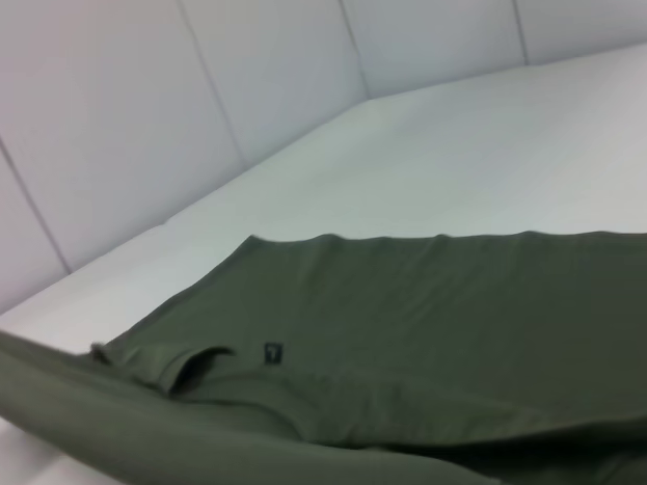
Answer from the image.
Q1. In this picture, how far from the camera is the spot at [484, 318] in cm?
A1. 44.6 centimetres

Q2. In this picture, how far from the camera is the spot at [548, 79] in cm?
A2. 102.2 centimetres

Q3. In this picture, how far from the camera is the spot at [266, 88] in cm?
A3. 122.5 centimetres

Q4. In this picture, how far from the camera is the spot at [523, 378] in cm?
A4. 37.0 centimetres

